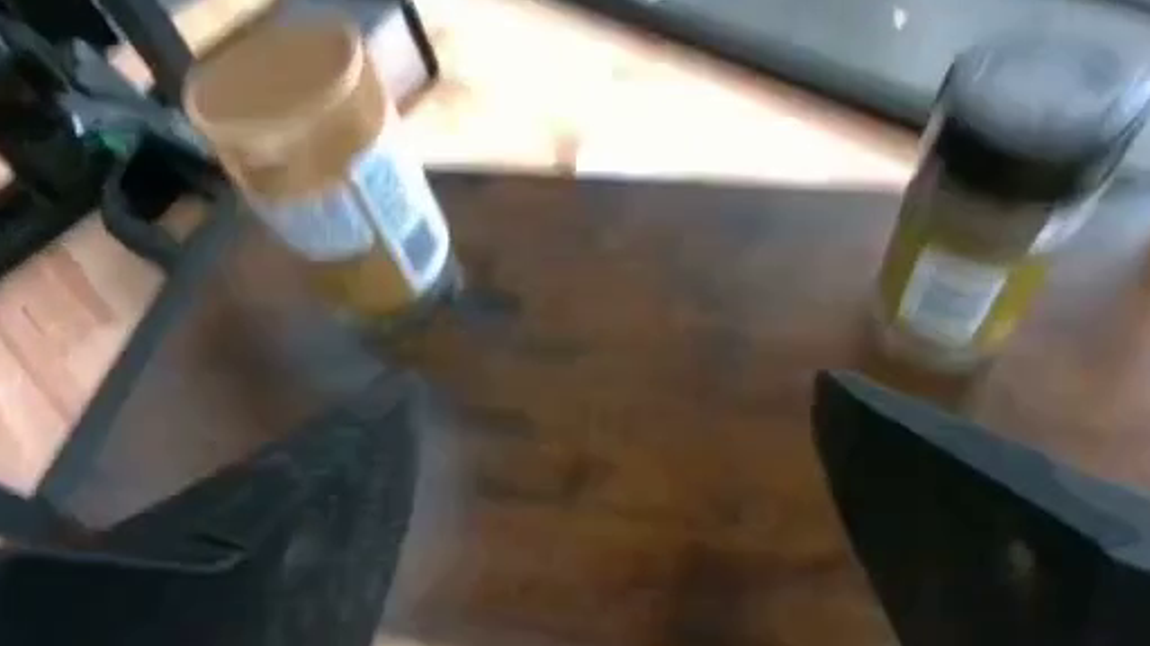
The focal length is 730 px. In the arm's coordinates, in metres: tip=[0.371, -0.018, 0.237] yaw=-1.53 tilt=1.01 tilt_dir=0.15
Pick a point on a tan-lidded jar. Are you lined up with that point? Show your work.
Tan-lidded jar: at (307, 149)
Spot straight below the gripper: (674, 610)
Gap right in the picture: about -0.093 m
Gap up in the picture: about 0.108 m
Picture right, in the arm's axes = (cos(yaw), sin(yaw)) = (cos(-1.53), sin(-1.53)) = (0.041, -0.999)
Picture up, in the arm's axes = (-sin(yaw), cos(yaw)) = (0.999, 0.041)
Move = gap right * picture right + gap up * picture up = -0.093 * (0.041, -0.999) + 0.108 * (0.999, 0.041) = (0.104, 0.097) m
Target = tip + move = (0.371, -0.018) + (0.104, 0.097) = (0.475, 0.079) m
Distance to move = sqrt(0.104^2 + 0.097^2) = 0.142 m
Lined up (within 0.02 m)? 0.142 >= 0.02, so no
